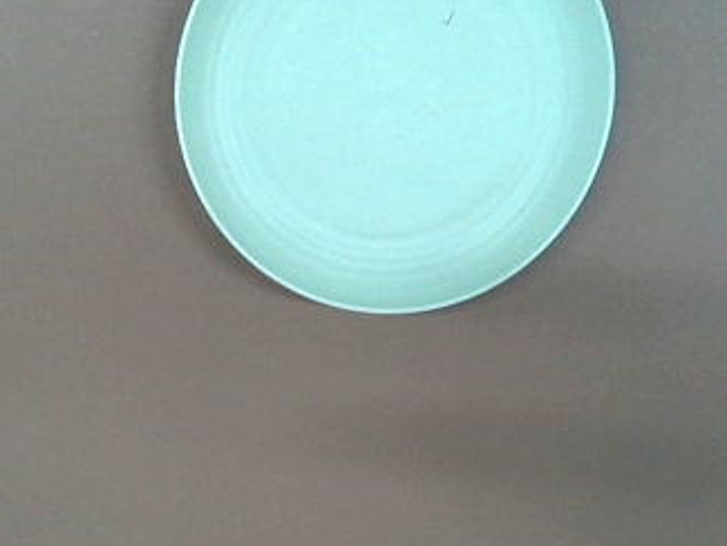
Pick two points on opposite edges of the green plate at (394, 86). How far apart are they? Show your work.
True size ≈ 22.6 cm
Edge pixels: (175, 88), (614, 88)
Size in pixels = 614 - 175 = 439 px
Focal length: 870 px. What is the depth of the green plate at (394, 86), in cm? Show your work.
Distance from the camera = focal length × true size / size in pixels = 870 × 22.6 / 439 = 44.8 cm
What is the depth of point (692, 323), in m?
0.50
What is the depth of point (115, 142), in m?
0.48
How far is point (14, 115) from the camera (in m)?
0.47
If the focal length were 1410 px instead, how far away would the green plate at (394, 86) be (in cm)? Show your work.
Distance from the camera = focal length × true size / size in pixels = 1410 × 22.6 / 439 = 72.6 cm
